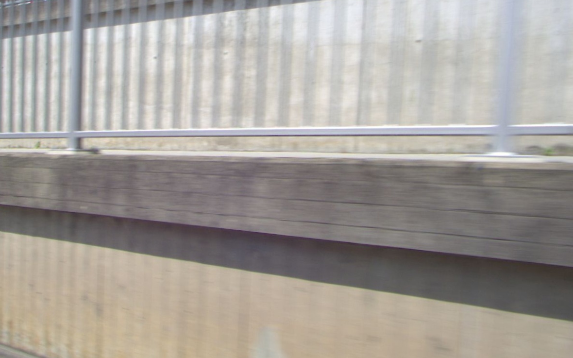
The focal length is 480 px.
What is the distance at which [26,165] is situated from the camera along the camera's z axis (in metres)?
2.89

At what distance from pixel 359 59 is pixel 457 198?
4.12 m

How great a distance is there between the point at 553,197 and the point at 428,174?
0.41 metres

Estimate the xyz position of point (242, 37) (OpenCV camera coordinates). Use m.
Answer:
(-0.23, -0.69, 2.39)

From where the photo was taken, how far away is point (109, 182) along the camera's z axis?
2608mm

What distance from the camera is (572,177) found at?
1.78 meters

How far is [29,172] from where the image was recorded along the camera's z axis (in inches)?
113

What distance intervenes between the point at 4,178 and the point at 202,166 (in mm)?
1629

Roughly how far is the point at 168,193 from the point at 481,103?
3968mm

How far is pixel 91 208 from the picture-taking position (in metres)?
2.67

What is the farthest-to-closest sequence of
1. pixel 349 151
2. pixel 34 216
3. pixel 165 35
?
pixel 349 151, pixel 34 216, pixel 165 35

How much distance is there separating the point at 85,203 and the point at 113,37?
99 cm

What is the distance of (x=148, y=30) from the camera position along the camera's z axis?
2694 millimetres

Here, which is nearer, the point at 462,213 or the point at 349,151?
the point at 462,213

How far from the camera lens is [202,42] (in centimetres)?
254

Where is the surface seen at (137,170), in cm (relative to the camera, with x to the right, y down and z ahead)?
(-82, -4, 253)

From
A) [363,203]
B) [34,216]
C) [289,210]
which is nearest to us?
[363,203]

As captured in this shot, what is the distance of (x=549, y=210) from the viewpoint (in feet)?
5.94

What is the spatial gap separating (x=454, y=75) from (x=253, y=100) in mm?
2427

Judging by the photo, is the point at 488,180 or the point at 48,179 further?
the point at 48,179

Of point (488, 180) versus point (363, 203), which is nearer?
point (488, 180)

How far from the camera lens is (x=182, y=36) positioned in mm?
2568

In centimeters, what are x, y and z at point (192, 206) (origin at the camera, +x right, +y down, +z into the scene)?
(-49, 13, 240)
